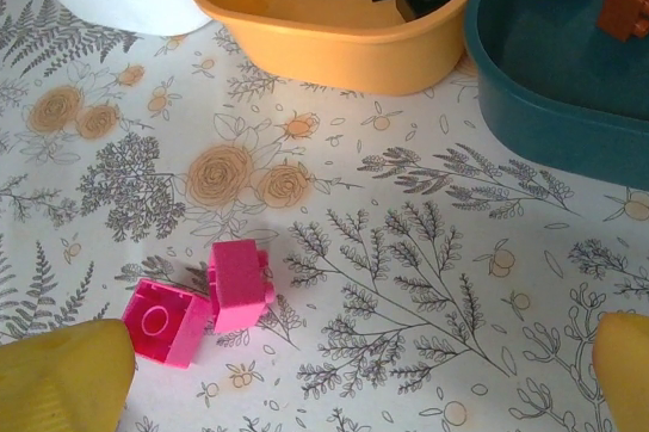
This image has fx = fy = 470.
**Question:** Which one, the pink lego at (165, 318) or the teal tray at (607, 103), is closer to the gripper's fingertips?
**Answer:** pink lego

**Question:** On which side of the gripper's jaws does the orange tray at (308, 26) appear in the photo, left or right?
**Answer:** left

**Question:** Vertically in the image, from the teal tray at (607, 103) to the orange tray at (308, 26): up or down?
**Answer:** up

